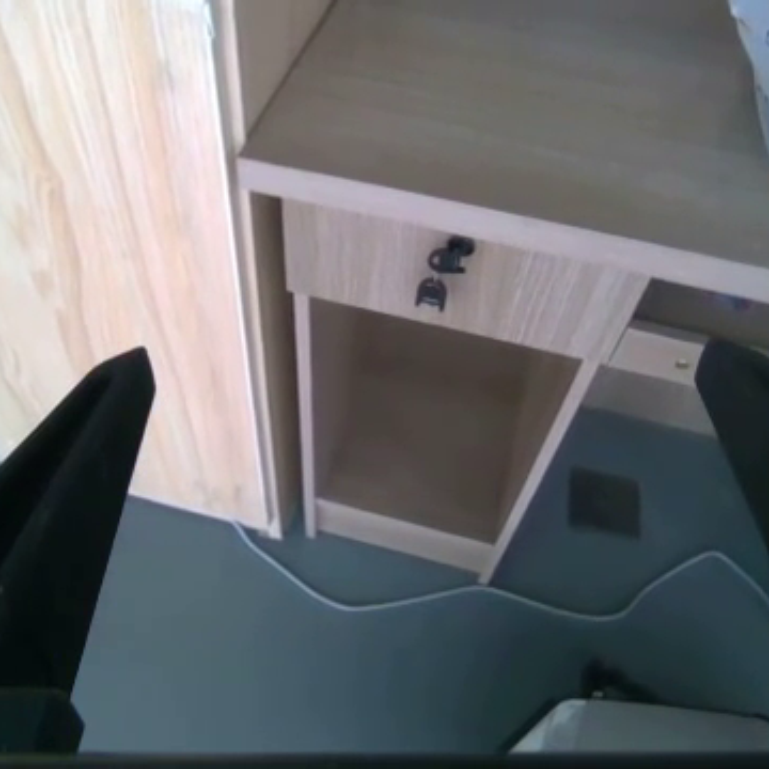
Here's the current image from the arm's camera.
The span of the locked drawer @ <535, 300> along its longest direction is 11 inches.
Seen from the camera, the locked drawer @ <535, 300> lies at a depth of 22 inches.
